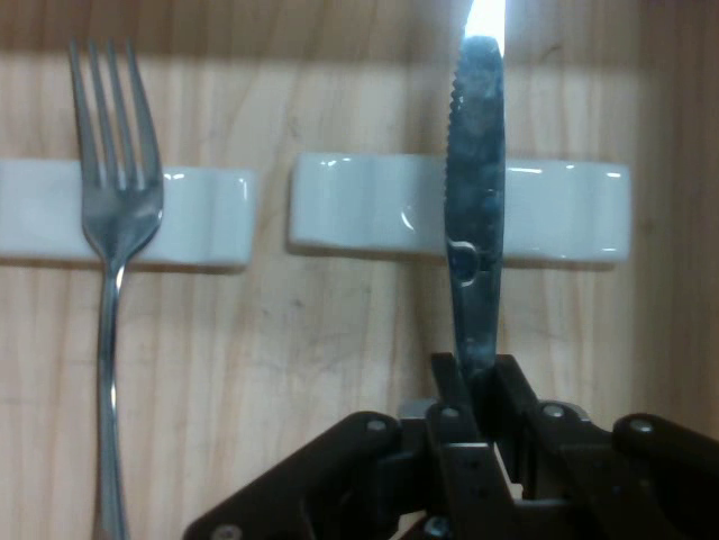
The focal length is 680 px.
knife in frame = YES.
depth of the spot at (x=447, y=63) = 24 cm.
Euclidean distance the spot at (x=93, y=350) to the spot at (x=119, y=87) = 9 cm.
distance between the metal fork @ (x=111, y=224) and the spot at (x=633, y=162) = 18 cm.
